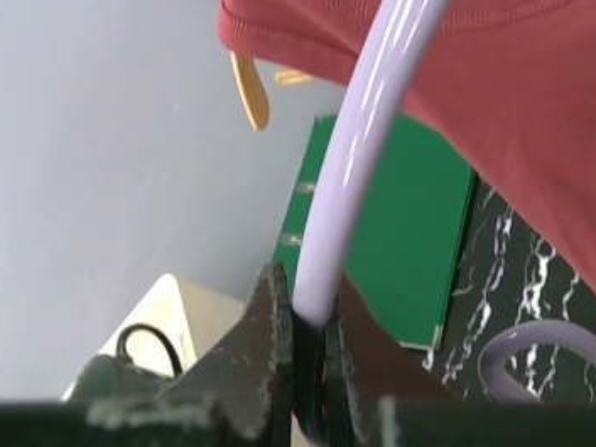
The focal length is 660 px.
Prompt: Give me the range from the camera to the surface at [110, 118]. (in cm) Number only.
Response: 84.0

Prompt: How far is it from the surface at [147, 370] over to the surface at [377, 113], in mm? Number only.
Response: 530

